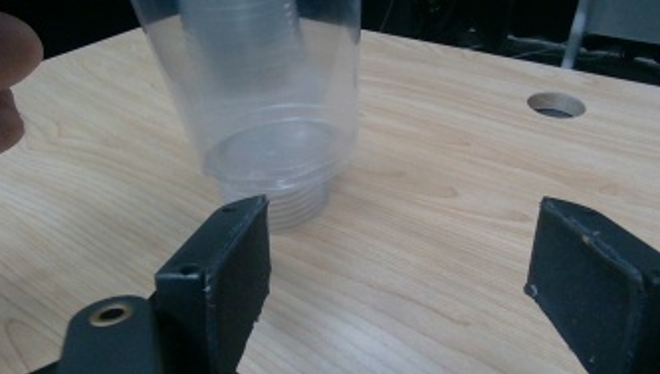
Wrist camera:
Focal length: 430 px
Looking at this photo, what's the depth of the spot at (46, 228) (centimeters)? 29.5
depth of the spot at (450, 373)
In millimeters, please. 191
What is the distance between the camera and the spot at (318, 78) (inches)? 9.3
